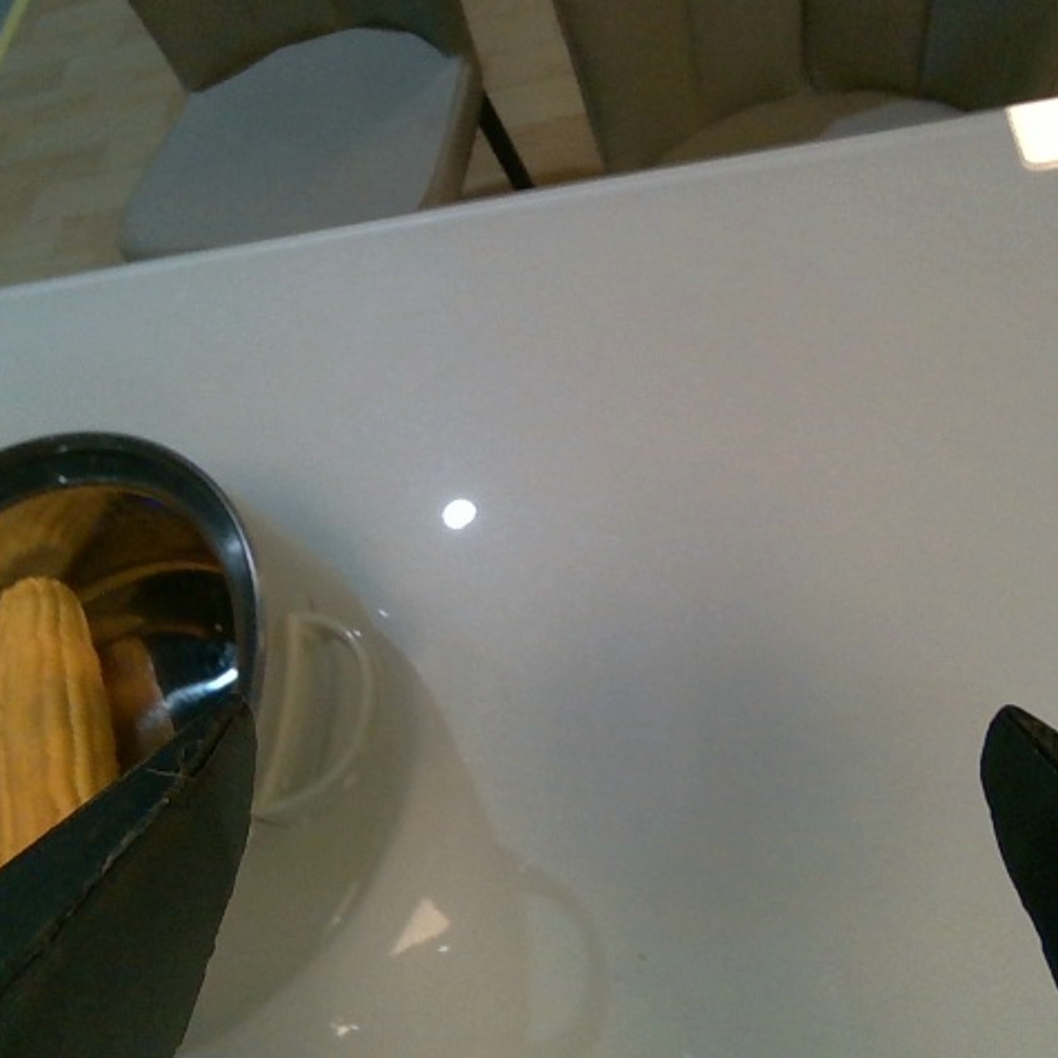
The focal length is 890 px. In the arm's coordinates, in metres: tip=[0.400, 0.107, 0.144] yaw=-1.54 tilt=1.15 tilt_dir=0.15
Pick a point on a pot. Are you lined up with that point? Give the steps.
Pot: at (238, 574)
Where the gripper would land, going straight down: (757, 1030)
Error right in the picture ≈ -0.160 m
Error up in the picture ≈ 0.132 m
Picture right, in the arm's axes = (cos(yaw), sin(yaw)) = (cos(-1.54), sin(-1.54)) = (0.031, -1.000)
Picture up, in the arm's axes = (-sin(yaw), cos(yaw)) = (1.000, 0.031)
Move = error right × picture right + error up × picture up = -0.160 × (0.031, -1.000) + 0.132 × (1.000, 0.031) = (0.127, 0.164) m
New position = tip + move = (0.400, 0.107) + (0.127, 0.164) = (0.527, 0.271) m
Length of the move = √(0.127² + 0.164²) = 0.207 m
Lined up (within 0.02 m)? 0.207 ≥ 0.02, so no
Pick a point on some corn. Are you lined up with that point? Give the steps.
Corn: at (45, 723)
Where the gripper would land, going straight down: (757, 1030)
Error right in the picture ≈ -0.271 m
Error up in the picture ≈ 0.103 m
Picture right, in the arm's axes = (cos(yaw), sin(yaw)) = (cos(-1.54), sin(-1.54)) = (0.031, -1.000)
Picture up, in the arm's axes = (-sin(yaw), cos(yaw)) = (1.000, 0.031)
Move = error right × picture right + error up × picture up = -0.271 × (0.031, -1.000) + 0.103 × (1.000, 0.031) = (0.095, 0.274) m
New position = tip + move = (0.400, 0.107) + (0.095, 0.274) = (0.495, 0.381) m
Length of the move = √(0.095² + 0.274²) = 0.290 m
Lined up (within 0.02 m)? 0.290 ≥ 0.02, so no
